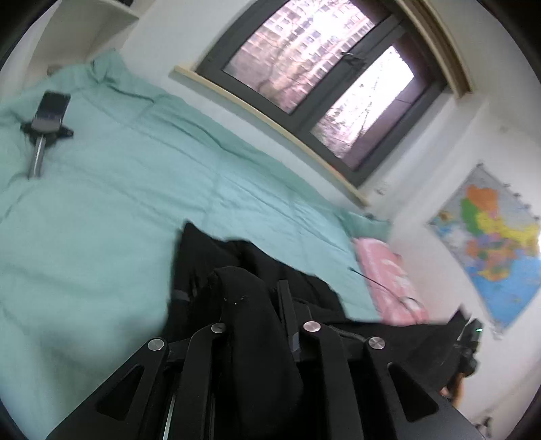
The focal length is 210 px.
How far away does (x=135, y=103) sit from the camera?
22.22 inches

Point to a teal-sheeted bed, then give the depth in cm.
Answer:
(118,202), 32.2 cm

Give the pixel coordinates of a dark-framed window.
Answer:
(324, 78)

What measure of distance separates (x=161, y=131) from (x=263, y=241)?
0.507 metres

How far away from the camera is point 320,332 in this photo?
73 mm

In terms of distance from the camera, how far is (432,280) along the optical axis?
95.6 cm

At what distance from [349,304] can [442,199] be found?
1.037 meters

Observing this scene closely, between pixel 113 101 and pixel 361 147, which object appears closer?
pixel 113 101

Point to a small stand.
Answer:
[47, 118]

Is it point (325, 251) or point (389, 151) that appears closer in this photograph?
point (325, 251)

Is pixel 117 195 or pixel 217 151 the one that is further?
pixel 217 151

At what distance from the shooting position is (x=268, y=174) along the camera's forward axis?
954 mm

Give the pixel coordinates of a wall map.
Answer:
(497, 244)

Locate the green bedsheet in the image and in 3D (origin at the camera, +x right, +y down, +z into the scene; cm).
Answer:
[101,210], at (-29.4, -3.5, 28.3)

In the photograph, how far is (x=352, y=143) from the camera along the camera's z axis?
46.86 inches

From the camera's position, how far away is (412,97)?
3.207 feet

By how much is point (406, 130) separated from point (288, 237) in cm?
122.0

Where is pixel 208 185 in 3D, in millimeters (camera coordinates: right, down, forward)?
(-172, -127, 580)

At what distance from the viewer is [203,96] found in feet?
2.533

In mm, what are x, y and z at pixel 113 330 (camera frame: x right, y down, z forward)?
(-193, 125, 187)

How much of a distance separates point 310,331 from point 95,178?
45.6cm

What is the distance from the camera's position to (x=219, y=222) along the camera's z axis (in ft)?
1.672
